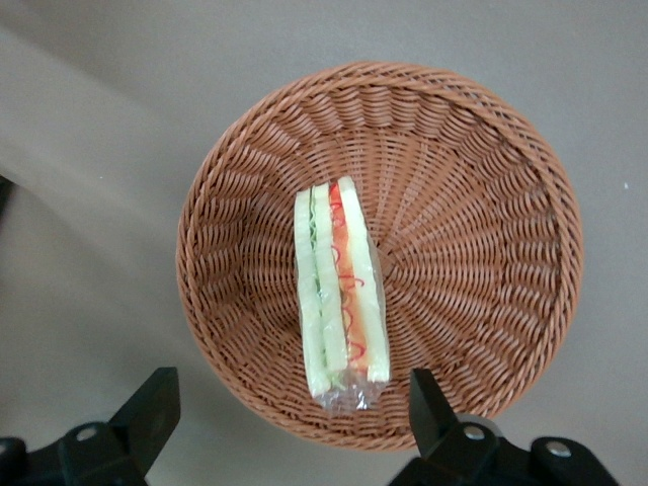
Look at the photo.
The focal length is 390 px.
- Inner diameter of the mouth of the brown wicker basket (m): 0.273
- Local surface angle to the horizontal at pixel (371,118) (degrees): 61
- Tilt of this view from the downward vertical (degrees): 13
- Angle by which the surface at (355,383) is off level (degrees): 8
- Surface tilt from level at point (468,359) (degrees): 53
